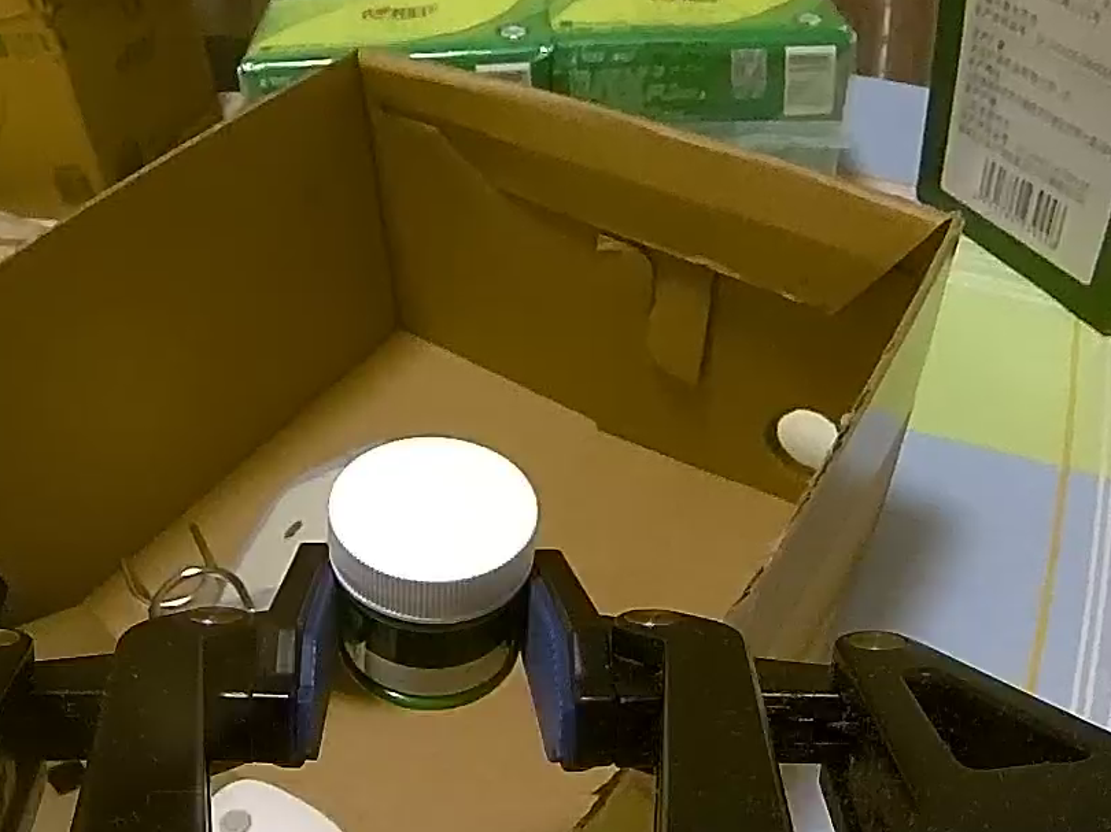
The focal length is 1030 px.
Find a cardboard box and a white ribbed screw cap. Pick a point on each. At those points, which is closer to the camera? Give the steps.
Cardboard box: pixel (482, 25), depth ≈ 42.9 cm
White ribbed screw cap: pixel (428, 520), depth ≈ 12.9 cm
Compare the depths: 12.9 < 42.9
Closer to the camera: white ribbed screw cap
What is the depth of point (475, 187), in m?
0.345
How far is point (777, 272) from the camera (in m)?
0.277
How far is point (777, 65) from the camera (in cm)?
40.6
